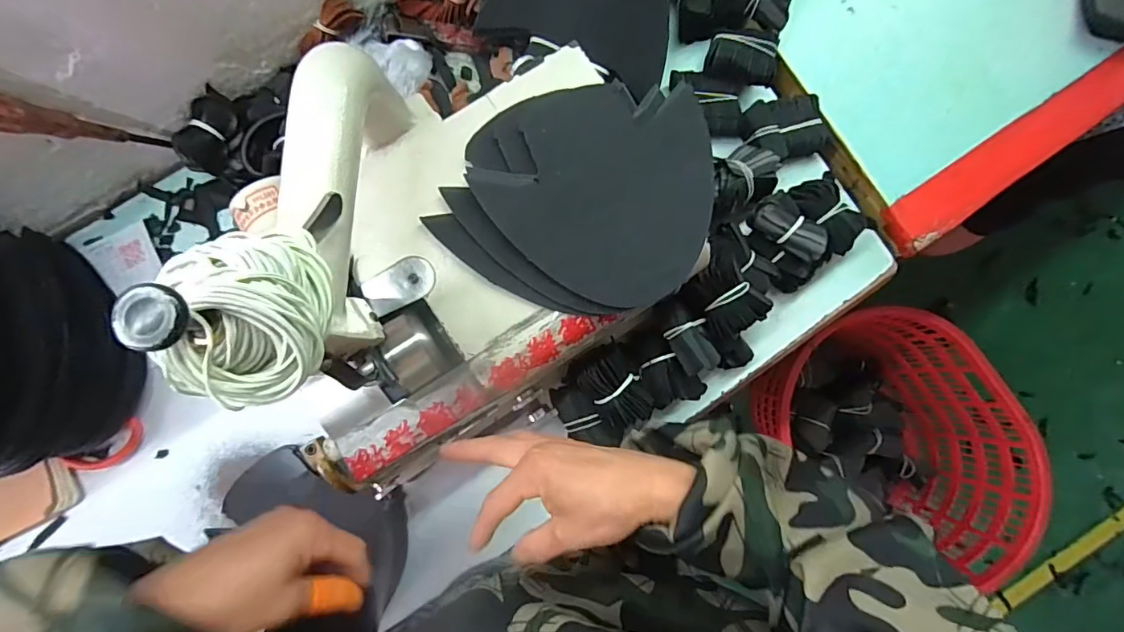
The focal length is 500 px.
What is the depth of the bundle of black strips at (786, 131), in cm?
55.7
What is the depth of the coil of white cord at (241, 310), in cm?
20.9
